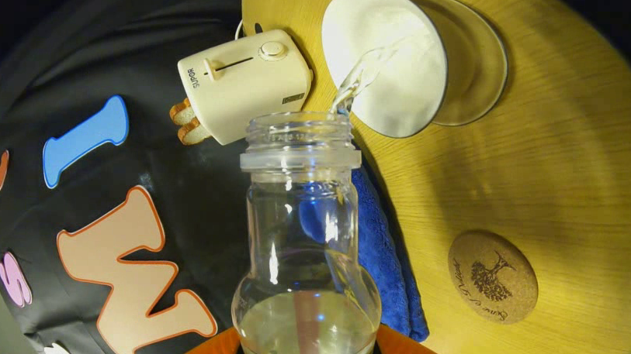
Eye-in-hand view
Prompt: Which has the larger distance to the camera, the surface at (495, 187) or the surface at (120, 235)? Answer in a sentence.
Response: The surface at (120, 235) is more distant.

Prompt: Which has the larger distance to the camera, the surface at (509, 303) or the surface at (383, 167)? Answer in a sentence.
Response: The surface at (383, 167) is more distant.

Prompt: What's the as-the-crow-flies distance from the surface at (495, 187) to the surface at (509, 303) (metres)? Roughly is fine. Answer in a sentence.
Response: The distance is about 0.12 m.

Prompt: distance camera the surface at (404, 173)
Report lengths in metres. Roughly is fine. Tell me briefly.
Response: Estimated at 0.25 m.

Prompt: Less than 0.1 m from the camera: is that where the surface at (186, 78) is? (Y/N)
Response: N

